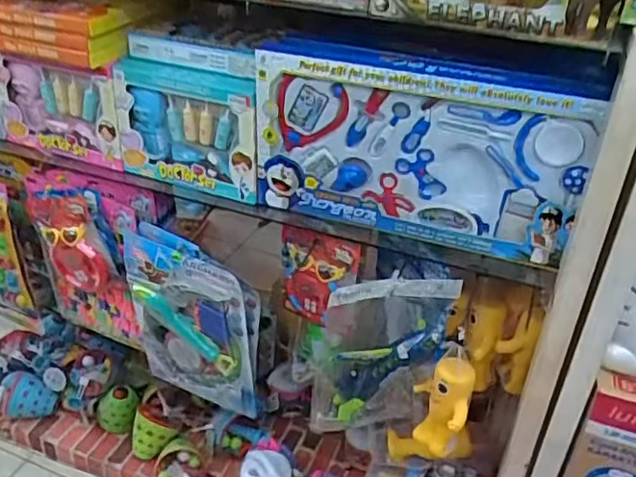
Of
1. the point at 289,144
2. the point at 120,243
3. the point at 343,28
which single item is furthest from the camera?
the point at 120,243

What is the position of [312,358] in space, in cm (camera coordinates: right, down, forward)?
(-1.2, 25.5, 134.7)

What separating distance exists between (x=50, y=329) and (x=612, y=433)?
55.12 inches

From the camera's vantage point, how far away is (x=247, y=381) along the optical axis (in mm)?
1266

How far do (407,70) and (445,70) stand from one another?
0.177 feet

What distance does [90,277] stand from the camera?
1.319 meters

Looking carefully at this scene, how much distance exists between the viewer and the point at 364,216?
1.016 metres

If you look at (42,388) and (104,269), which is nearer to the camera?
(104,269)

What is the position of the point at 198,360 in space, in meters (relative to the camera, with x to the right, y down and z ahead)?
(-0.245, 0.250, 1.302)

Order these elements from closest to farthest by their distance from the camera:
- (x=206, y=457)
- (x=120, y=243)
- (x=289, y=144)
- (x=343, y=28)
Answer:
(x=343, y=28), (x=289, y=144), (x=120, y=243), (x=206, y=457)

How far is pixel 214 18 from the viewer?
1.221 metres

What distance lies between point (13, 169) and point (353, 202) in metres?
0.851

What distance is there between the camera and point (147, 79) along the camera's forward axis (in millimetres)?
1068

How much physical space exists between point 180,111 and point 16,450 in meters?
1.130

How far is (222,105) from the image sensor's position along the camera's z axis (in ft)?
3.346

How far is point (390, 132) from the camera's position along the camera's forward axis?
94.3 cm

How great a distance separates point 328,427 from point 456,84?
2.172 ft

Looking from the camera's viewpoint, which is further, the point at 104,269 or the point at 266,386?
the point at 266,386

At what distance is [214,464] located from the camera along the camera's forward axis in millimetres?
1582

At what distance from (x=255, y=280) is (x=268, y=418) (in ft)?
2.777

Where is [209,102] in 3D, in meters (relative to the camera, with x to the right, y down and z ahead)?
(-0.177, -0.222, 1.030)

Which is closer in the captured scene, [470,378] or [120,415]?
[470,378]

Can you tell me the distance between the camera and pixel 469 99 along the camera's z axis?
2.848 feet
